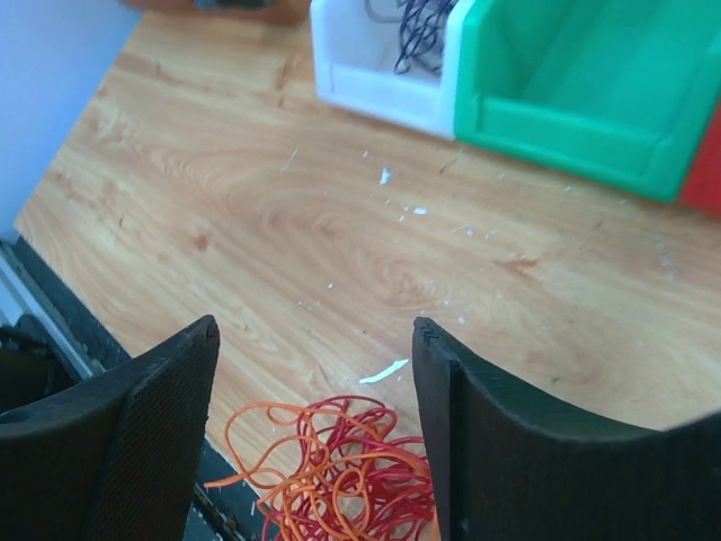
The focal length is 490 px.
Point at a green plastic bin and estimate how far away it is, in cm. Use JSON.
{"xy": [594, 76], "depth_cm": 28.8}
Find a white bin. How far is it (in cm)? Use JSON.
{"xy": [411, 98], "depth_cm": 30.2}
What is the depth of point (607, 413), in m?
0.230
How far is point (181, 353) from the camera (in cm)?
11.3
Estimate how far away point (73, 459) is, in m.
0.066
